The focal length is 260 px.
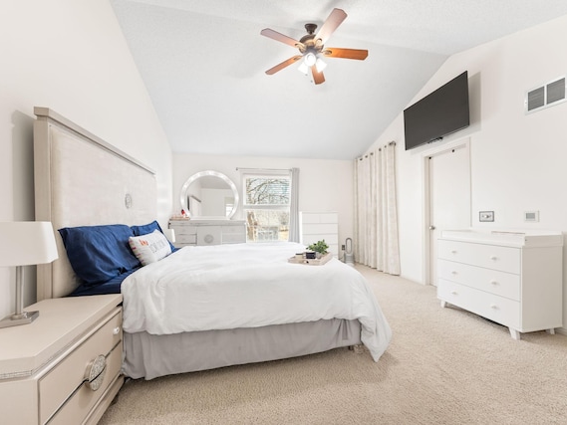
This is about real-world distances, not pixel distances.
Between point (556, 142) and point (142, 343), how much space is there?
3611 millimetres

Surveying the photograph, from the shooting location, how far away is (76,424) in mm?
1092

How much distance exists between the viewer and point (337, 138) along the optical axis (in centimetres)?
497

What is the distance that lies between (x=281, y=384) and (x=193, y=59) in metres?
3.44

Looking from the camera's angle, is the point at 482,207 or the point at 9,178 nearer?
the point at 9,178

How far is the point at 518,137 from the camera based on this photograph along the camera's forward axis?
97.3 inches

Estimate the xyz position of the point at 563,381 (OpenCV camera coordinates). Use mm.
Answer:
(1745, 1054, 1527)

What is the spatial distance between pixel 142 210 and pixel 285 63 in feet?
7.19

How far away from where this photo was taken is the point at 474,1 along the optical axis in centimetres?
205

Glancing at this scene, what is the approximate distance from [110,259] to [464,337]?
2788 millimetres

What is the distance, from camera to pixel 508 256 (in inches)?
83.8

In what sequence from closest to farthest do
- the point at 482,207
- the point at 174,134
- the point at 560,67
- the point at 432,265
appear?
1. the point at 560,67
2. the point at 482,207
3. the point at 432,265
4. the point at 174,134

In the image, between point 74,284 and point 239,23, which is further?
point 239,23

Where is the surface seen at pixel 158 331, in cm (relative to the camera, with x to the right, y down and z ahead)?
(-73, 71, 156)

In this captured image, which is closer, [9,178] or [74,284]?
[9,178]

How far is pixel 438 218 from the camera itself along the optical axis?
357 cm

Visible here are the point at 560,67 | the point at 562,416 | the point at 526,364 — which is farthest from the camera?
the point at 560,67

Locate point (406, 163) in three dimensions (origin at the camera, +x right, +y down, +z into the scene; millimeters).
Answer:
(2030, -806, 4158)

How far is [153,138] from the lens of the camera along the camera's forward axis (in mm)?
3752

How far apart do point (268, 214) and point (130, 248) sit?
3.63m

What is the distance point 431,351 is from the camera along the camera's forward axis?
1.92 meters

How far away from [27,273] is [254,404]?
1.41 meters

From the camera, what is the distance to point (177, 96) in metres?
3.69
